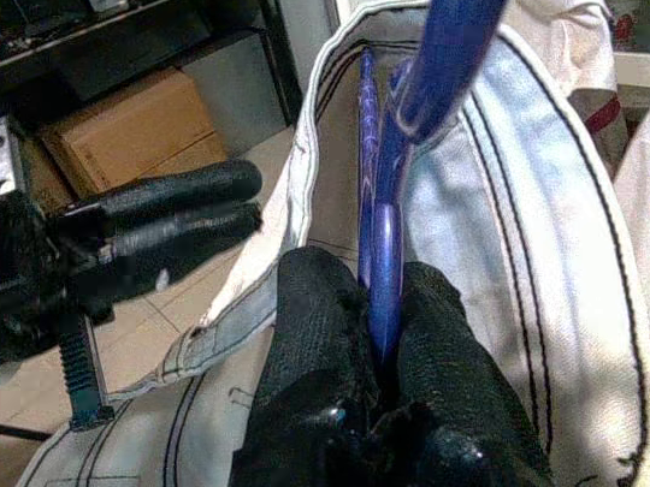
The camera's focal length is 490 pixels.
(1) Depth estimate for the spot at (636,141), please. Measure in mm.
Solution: approx. 433 mm
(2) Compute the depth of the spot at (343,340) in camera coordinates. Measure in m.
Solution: approx. 0.065 m
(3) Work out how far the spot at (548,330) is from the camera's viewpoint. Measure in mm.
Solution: approx. 113 mm
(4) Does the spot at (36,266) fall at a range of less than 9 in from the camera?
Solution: yes
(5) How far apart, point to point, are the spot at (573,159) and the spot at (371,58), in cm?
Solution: approx. 5.7 cm
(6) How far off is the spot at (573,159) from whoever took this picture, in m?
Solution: approx. 0.109 m
